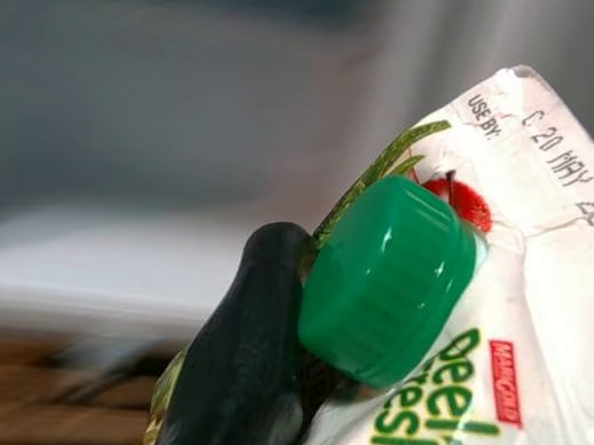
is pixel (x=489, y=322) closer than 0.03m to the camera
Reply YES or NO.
NO
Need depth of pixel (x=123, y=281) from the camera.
Looks like 0.365m.
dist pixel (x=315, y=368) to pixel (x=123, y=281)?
That's roughly 0.327m.
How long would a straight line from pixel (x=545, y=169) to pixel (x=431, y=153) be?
Estimated: 0.019m.
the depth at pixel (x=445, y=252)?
Roughly 0.062m.
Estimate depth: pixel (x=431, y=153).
It's about 0.082m away.
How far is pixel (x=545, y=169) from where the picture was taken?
Looks like 0.072m.
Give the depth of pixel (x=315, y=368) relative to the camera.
I'd estimate 0.070m.
